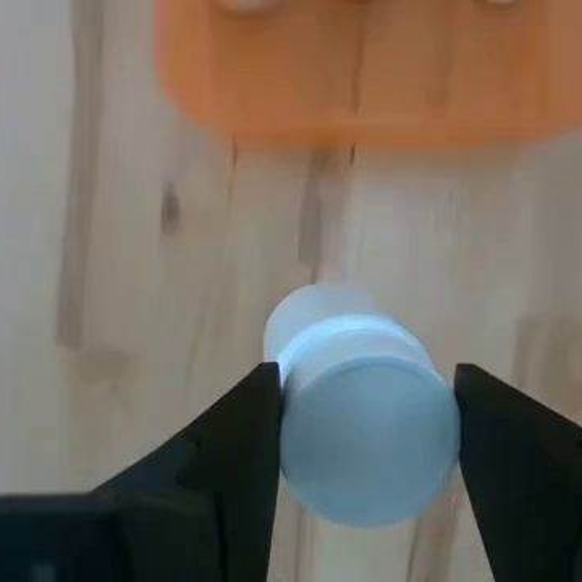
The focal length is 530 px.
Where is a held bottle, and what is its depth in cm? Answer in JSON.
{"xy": [354, 424], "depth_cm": 9.7}
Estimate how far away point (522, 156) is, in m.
0.26
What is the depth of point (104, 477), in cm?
24.8
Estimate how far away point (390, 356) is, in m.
0.10
